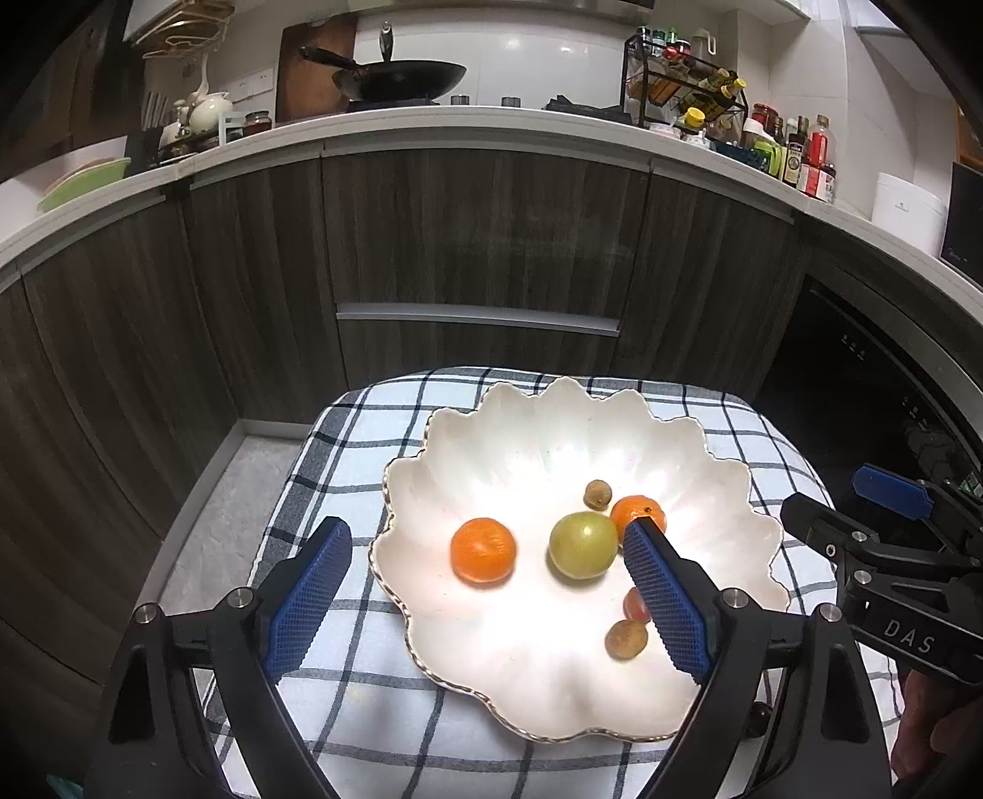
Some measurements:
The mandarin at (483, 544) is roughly 4 centimeters across.
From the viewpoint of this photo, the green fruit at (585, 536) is 23 centimeters away.
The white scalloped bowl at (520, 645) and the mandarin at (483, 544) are 7 centimeters apart.
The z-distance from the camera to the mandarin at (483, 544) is 23 centimeters.
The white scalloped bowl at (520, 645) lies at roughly 21 centimeters from the camera.
